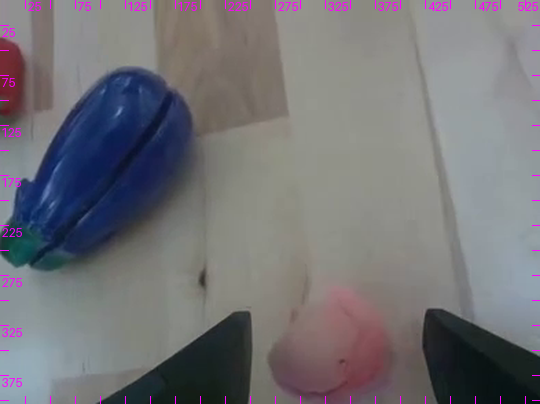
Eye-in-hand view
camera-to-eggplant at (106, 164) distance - 126 millimetres.
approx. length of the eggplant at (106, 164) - 69 millimetres.
